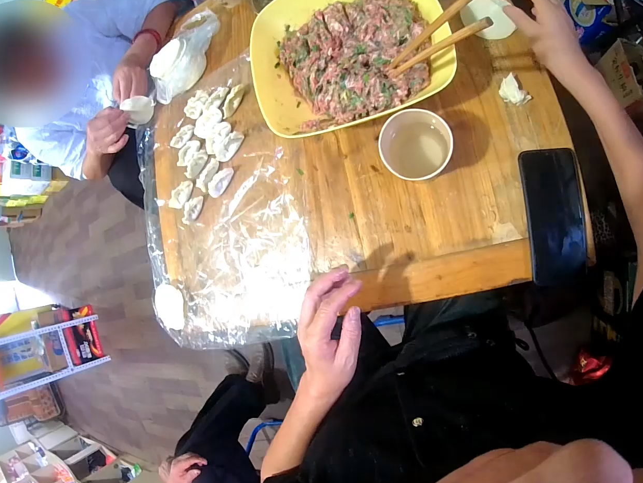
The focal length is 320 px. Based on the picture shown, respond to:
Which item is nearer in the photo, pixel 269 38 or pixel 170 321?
pixel 269 38

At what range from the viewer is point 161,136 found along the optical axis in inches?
21.84

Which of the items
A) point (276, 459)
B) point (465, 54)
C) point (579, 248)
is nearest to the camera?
point (579, 248)

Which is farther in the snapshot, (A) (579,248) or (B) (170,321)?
(B) (170,321)

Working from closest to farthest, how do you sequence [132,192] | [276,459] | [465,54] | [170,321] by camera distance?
[465,54] → [276,459] → [170,321] → [132,192]

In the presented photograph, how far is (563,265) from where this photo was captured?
30.2cm

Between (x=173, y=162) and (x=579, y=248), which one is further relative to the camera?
(x=173, y=162)

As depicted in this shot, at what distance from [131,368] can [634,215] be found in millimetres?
2273

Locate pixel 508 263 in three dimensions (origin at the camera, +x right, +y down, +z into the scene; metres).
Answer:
(0.224, 0.025, 0.336)

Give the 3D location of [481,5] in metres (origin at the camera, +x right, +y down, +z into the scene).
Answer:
(0.204, -0.332, 0.310)

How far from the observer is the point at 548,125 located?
0.306 meters

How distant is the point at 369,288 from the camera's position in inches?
16.04

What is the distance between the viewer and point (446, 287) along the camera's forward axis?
0.369 metres

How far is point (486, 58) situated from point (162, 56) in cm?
54.6

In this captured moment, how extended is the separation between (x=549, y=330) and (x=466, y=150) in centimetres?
81.5

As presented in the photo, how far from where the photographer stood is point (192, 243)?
519mm

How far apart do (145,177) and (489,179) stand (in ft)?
1.952

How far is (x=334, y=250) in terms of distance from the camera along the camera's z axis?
42.4 centimetres

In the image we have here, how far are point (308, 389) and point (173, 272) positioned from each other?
0.335 m

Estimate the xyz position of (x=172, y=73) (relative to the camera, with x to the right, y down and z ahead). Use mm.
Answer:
(-274, -297, 468)

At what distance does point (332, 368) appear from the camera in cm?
32.4

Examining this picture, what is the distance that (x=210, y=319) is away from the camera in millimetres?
500

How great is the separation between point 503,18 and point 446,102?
16.6 centimetres
